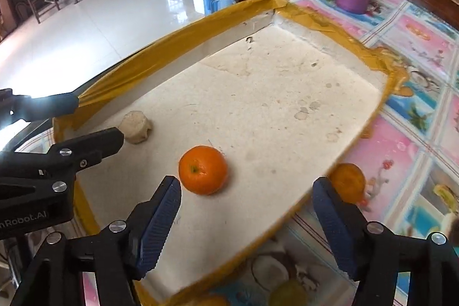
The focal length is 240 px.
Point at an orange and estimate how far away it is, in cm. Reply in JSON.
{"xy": [202, 170], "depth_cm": 15.8}
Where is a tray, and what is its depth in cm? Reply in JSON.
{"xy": [184, 34], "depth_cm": 23.0}
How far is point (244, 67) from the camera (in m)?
0.26
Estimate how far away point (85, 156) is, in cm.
10.8
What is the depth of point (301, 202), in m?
0.14
